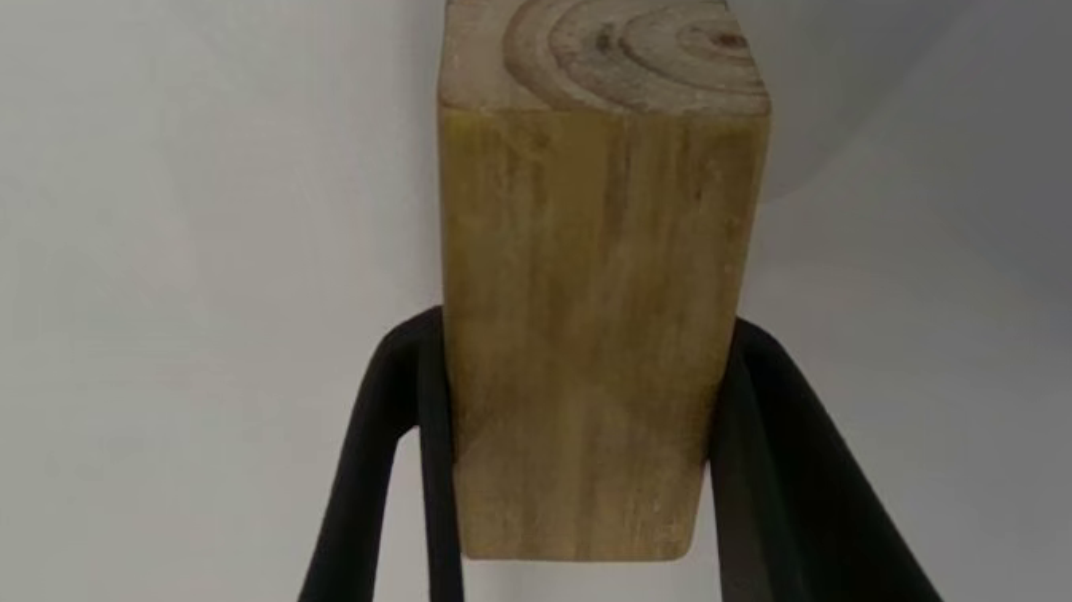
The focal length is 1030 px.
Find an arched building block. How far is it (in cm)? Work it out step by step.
Position in the image: (601, 263)
Edges: (443, 275), (743, 275)
Apparent size = 743 − 443 = 300 px
True size ≈ 2.8 cm
Distance from the camera = focal length × true size / apparent size = 1030 × 2.8 / 300 = 9.6 cm
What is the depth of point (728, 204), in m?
0.091
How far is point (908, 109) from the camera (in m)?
0.116
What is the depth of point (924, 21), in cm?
11.0
